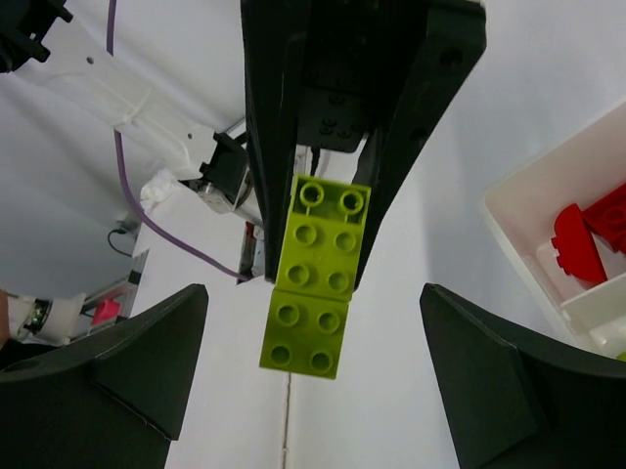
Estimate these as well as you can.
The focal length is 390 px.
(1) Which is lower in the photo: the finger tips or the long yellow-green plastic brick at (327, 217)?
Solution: the finger tips
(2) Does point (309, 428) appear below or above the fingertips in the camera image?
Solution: below
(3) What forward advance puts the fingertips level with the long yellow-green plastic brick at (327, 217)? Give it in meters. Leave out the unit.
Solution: 0.031
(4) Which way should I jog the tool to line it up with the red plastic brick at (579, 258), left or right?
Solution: right
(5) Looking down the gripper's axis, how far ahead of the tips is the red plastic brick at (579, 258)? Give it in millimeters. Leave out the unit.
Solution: 82
